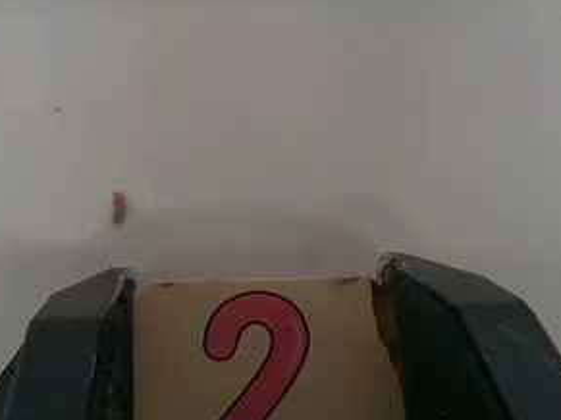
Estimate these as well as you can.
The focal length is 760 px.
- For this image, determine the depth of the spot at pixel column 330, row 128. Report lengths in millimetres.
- Approximately 116mm.
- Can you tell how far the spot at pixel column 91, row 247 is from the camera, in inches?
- Approximately 4.3in.
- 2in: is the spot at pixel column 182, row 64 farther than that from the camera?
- Yep.
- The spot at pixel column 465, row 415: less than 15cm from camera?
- Yep.
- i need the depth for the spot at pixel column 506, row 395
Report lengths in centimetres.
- Approximately 6.9cm.
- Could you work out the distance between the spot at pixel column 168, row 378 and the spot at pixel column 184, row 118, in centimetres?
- Approximately 4.1cm.
